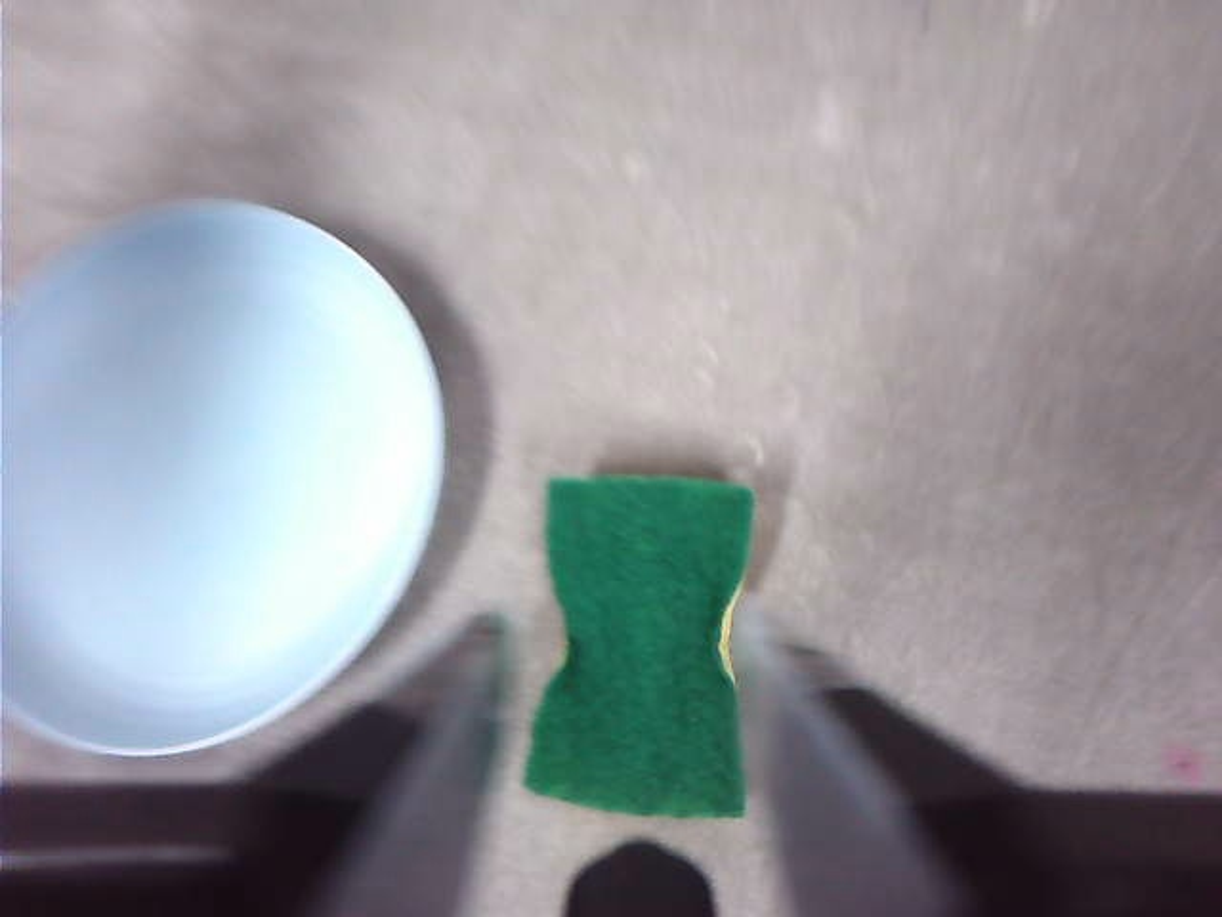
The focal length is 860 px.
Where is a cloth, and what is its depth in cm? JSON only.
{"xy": [644, 644], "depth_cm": 25.8}
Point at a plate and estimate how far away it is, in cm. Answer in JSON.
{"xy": [201, 472], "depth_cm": 32.4}
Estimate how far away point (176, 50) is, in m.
0.381
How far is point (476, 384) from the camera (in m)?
0.324
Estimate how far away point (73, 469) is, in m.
0.330
